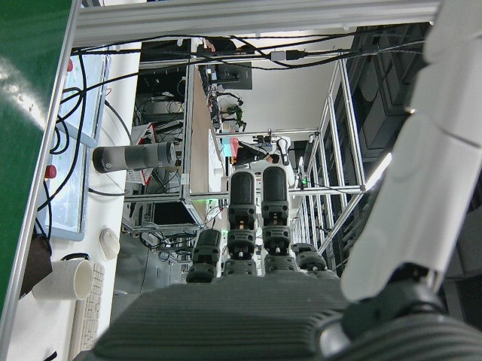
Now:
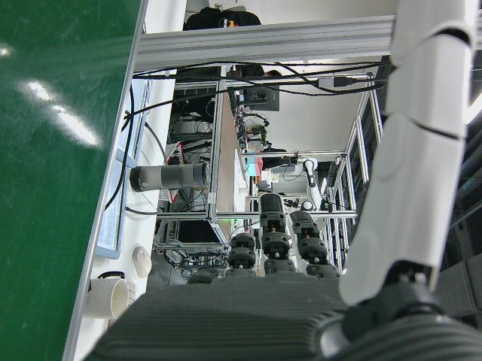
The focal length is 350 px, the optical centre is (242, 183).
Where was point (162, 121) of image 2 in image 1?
[126, 101]
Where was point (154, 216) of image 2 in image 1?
[121, 197]
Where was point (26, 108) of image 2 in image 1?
out of view
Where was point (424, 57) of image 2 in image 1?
moved
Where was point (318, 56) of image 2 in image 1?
[270, 29]
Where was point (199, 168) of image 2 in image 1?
[163, 147]
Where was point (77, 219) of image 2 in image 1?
[8, 195]
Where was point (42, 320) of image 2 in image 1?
out of view
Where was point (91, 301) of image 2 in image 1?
[53, 283]
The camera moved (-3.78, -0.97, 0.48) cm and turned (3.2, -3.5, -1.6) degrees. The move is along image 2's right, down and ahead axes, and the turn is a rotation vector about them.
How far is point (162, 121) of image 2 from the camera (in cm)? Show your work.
Match in image 1: (126, 101)
Lens distortion: small
With the camera's turn undone = (126, 101) rotated by (-3.2, 3.5, 1.6) degrees = (152, 120)
Disparity in x = 152 - 162 = -10 px
Pixels from centre = 152 - 242 = -90 px
Depth = (focal length × move right - pixels from centre × move ahead) / disparity = (350 × (-3.78) - (-90) × 0.48) / (-10) = (-1323 - (-43.2)) / (-10) = -1279.8 / (-10) = 128.0 cm
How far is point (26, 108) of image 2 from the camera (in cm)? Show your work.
Match in image 1: out of view, so can't triangulate
Depth by eye ≈ 23.6 cm
